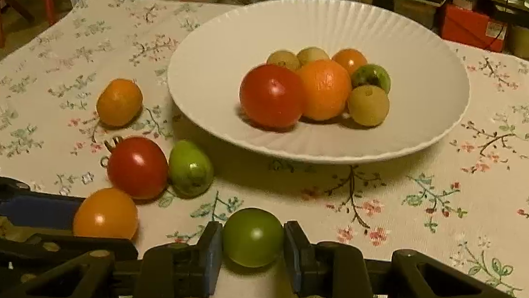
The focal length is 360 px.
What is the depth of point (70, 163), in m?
0.24
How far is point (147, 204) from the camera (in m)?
0.20
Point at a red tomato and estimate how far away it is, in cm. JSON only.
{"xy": [272, 95], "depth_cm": 19.3}
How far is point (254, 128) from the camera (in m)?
0.20
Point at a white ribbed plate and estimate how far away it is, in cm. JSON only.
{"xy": [428, 95], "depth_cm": 21.8}
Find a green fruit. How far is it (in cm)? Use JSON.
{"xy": [253, 233], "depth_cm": 13.9}
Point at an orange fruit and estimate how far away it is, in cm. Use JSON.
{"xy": [325, 80], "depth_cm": 21.3}
